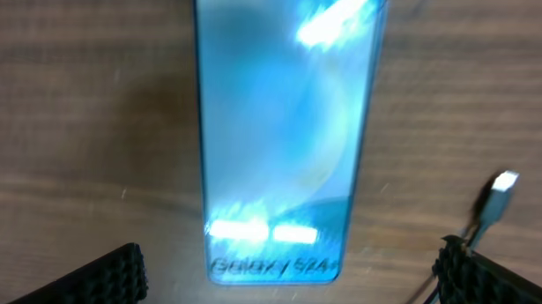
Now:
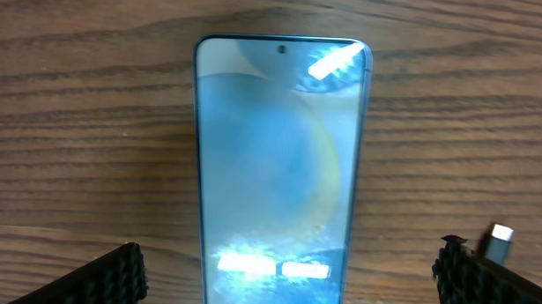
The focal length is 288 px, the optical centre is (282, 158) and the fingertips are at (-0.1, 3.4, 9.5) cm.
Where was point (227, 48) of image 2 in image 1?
out of view
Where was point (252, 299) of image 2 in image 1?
[254, 249]
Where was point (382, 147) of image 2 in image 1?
[391, 94]
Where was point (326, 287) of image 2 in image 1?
[329, 239]
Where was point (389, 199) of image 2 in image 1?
[396, 147]
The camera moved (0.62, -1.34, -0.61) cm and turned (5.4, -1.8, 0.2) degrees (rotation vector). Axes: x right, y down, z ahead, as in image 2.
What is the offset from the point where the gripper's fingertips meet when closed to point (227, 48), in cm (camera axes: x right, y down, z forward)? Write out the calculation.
In image 1: out of view, so can't triangulate
Estimated depth ≈ 12.2 cm
Right of the camera = (x - centre x) · depth / focal length = (227 - 282) · 12.2 / 288 = -2.3 cm
Down from the camera = (y - centre y) · depth / focal length = (48 - 158) · 12.2 / 288 = -4.7 cm
From the fingertips = (right, down, depth) - fingertips = (-2.3, -4.7, 12.2) - (-0.1, 3.4, 9.5) = (-2.2, -8.1, 2.7) cm
Between the fingers? no
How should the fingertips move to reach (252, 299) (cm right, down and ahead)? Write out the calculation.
In image 1: (254, 249)
Lens distortion: small
Without the rotation = (254, 249) rotated by (-5.4, 1.8, -0.2) degrees = (263, 280)
Parallax in y = 280 - 299 = -19 px
Pixels from centre = 280 - 158 = 122 px
Depth = (focal length · move down - pixels from centre · move ahead) / parallax = (288 · (-1.34) - 122 · (-0.61)) / (-19) = (-385.92 - (-74.42)) / (-19) = -311.5 / (-19) = 16.4 cm
Right of the camera = (x - centre x) · depth / focal length = (252 - 282) · 16.4 / 288 = -1.7 cm
Down from the camera = (y - centre y) · depth / focal length = (299 - 158) · 16.4 / 288 = 8.0 cm
From the fingertips = (right, down, depth) - fingertips = (-1.7, 8.0, 16.4) - (-0.1, 3.4, 9.5) = (-1.6, 4.6, 6.9) cm
Between the fingers? no
